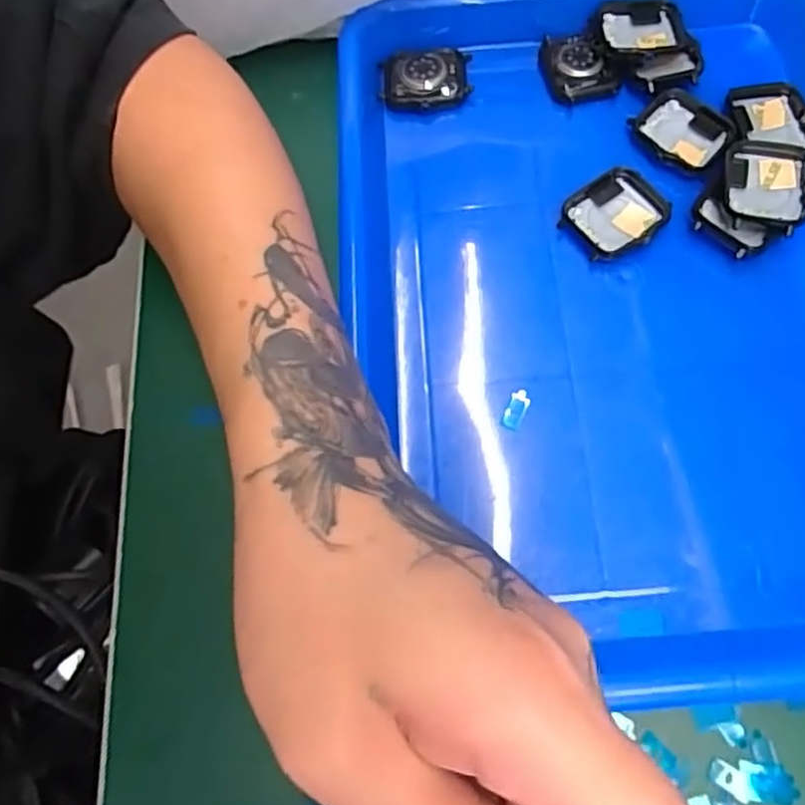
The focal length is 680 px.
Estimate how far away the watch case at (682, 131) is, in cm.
33.3
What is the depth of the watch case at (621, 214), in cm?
31.6
